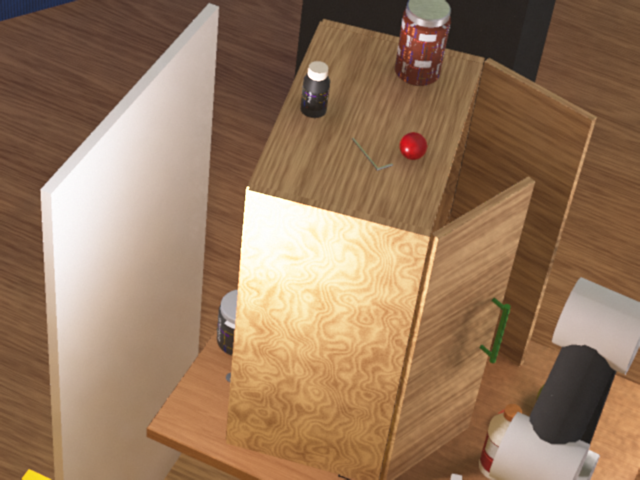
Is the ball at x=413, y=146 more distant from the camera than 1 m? Yes
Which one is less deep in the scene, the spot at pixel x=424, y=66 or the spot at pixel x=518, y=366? The spot at pixel x=424, y=66
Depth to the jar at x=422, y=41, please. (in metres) 2.42 m
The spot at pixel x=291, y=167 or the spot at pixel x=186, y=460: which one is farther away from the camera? The spot at pixel x=186, y=460
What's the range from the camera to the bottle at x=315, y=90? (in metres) 2.37 m
